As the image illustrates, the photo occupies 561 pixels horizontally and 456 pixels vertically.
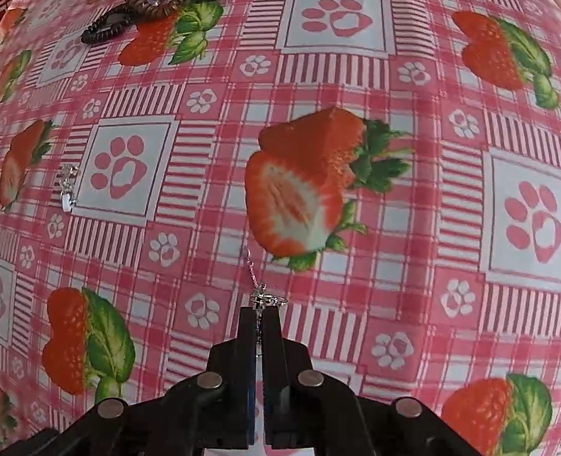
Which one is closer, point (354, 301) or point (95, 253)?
point (354, 301)

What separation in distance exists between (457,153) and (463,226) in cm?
3.9

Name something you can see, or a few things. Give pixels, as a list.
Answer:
- thin silver chain (259, 293)

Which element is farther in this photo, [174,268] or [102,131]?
[102,131]

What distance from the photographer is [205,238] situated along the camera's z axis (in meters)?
0.17

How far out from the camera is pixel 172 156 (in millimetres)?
179

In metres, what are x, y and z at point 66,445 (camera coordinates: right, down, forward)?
(-0.047, 0.049, 0.046)

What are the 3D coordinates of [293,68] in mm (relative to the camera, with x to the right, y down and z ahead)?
(9, -97, 178)

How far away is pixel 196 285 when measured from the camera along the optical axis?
0.530ft

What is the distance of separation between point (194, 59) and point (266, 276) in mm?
155

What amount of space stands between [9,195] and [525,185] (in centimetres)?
38.8

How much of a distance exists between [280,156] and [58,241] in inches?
6.49

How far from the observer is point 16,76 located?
0.25 metres

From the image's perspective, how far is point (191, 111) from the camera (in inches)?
7.23

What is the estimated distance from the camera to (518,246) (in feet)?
0.44

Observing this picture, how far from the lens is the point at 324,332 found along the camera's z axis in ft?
0.48

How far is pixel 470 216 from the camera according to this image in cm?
14.2

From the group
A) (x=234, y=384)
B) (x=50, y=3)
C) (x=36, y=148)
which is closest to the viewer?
(x=234, y=384)
